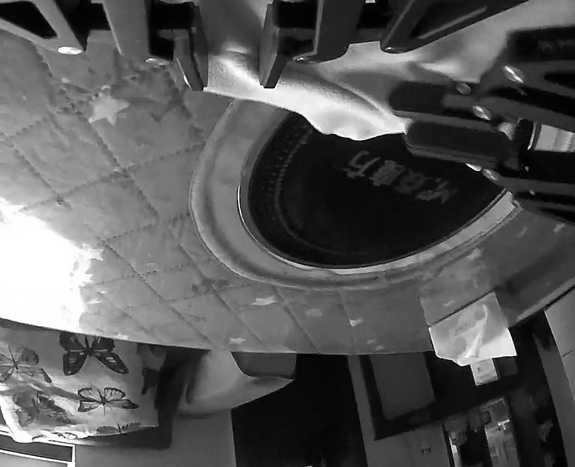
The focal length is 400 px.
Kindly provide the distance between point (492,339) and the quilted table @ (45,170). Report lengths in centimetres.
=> 58.8cm
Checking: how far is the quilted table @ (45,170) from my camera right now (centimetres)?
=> 21.1cm
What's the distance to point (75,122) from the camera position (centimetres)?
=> 18.8cm
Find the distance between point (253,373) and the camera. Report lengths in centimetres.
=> 121.5cm
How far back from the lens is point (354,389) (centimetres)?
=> 246.7cm
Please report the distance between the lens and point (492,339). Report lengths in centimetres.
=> 52.9cm
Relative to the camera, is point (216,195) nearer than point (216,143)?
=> no
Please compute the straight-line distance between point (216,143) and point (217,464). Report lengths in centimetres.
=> 196.1cm
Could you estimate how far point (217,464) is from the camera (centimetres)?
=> 174.2cm
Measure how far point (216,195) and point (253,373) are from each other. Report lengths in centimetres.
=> 106.4cm
